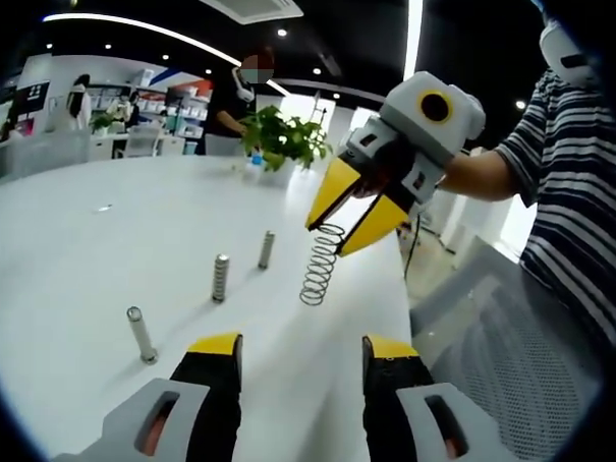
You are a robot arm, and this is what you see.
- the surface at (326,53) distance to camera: 2.88 m.
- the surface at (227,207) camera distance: 0.50 m.
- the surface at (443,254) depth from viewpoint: 3.66 m.
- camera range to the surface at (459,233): 3.77 m.
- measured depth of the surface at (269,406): 0.12 m.
